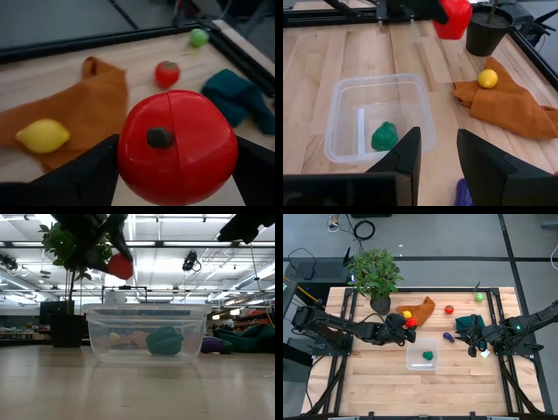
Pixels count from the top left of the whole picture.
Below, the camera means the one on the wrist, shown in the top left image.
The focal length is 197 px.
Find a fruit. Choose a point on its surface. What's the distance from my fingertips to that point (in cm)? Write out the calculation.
Where the fingertips would meet: at (173, 146), depth ≈ 11.0 cm
Fruit: at (176, 146), depth ≈ 8.1 cm
Forward = object depth − fingertip depth = 8.1 − 11.0 = -2.9 cm
Right of the fingertips ≈ -0.1 cm
Down from the fingertips ≈ -0.5 cm
Total distance = √(forward² + right² + down²) = √((-2.9)² + (-0.1)² + (-0.5)²) = 2.9 cm
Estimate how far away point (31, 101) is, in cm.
31.3
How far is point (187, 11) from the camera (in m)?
2.741
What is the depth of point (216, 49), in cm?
60.0
